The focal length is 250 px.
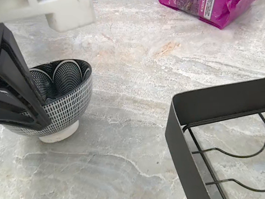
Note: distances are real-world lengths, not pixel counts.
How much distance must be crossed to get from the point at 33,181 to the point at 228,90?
22.8cm

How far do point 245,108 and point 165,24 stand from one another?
0.798 ft

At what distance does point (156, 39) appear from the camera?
0.446 meters

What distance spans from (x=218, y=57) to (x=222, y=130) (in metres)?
0.147

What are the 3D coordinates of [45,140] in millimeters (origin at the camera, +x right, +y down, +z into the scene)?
(-100, 45, 287)

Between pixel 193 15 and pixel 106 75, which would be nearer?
pixel 106 75

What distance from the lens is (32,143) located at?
0.986 feet

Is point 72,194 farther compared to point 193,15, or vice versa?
point 193,15

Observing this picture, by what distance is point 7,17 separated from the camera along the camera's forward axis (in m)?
0.144

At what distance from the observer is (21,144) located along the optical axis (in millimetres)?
300

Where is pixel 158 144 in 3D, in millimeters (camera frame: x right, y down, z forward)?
(31, 52, 296)

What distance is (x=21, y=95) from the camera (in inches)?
7.46

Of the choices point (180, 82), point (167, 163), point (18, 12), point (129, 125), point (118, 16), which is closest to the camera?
point (18, 12)

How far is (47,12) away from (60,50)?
11.16 inches

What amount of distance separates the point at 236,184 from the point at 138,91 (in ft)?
0.566

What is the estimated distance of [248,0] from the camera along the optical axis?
47.3 cm

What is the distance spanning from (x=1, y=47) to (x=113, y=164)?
15.9cm

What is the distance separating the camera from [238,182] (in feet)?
0.771

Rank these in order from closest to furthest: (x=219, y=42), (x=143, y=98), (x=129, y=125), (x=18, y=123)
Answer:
1. (x=18, y=123)
2. (x=129, y=125)
3. (x=143, y=98)
4. (x=219, y=42)

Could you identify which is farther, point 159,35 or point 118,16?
point 118,16

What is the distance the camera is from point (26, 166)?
279 mm

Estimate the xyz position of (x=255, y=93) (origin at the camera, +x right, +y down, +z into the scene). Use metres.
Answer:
(0.138, -0.005, 0.277)

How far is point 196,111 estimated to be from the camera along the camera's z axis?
27.8cm
